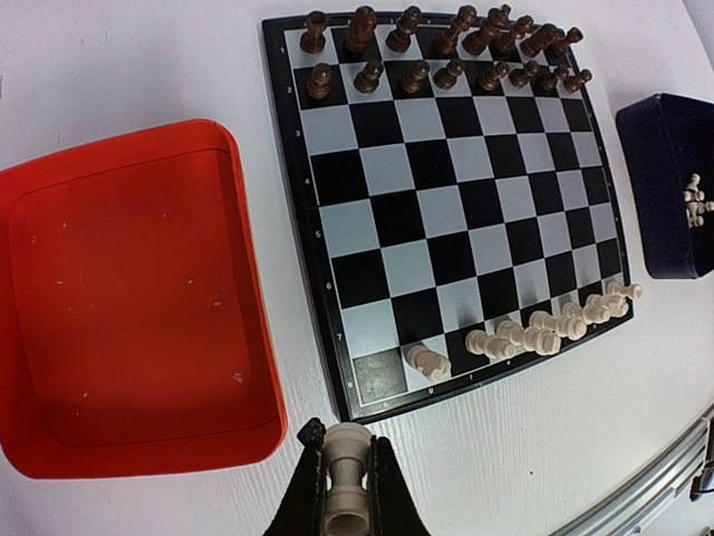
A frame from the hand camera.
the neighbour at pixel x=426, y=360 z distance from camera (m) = 0.21
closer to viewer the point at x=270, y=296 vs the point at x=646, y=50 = point at x=270, y=296
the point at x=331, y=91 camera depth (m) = 0.23
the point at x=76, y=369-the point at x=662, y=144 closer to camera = point at x=76, y=369
